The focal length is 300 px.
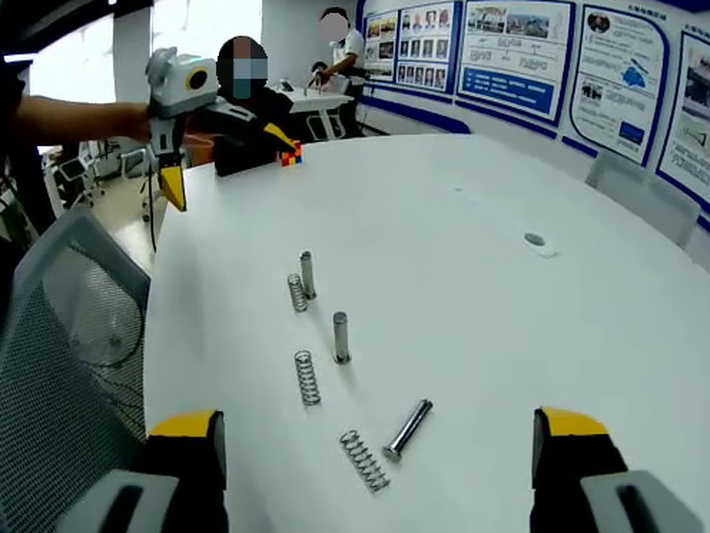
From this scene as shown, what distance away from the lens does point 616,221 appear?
56.1 cm

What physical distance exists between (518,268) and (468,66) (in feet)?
9.174

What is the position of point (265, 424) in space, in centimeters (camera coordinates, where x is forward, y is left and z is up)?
(22.0, 7.7, -13.1)

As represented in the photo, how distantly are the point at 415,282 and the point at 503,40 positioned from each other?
2670 millimetres

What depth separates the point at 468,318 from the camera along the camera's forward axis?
315 mm

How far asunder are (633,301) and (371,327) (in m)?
0.423

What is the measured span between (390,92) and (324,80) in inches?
56.05

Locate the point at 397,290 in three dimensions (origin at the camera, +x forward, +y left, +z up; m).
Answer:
(0.355, -0.050, -0.028)

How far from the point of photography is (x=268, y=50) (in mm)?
3595

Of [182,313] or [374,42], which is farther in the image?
[374,42]

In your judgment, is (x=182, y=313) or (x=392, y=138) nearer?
(x=182, y=313)

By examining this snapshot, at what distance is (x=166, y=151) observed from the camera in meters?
0.300

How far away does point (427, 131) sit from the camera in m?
3.161

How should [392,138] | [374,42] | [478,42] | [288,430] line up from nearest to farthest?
1. [288,430]
2. [392,138]
3. [478,42]
4. [374,42]

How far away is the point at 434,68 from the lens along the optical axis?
8.790 ft

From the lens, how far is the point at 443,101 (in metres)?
2.760

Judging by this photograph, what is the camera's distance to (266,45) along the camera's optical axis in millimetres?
3531

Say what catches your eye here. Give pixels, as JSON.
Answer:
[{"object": "mesh chair", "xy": [59, 348]}]
